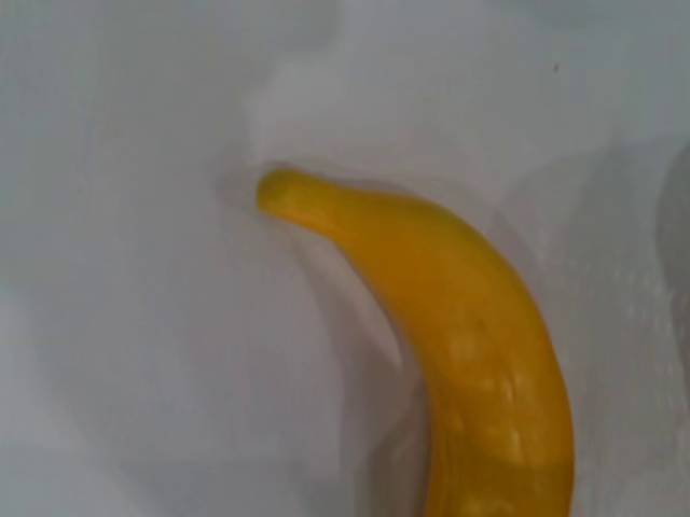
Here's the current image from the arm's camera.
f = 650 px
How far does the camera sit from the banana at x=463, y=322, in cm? 18.9 centimeters
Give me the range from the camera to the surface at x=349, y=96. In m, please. 0.219 meters
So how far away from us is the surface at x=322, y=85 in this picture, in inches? 8.5 inches
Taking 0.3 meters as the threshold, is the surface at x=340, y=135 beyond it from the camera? nope
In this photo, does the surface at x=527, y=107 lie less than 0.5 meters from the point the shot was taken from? yep
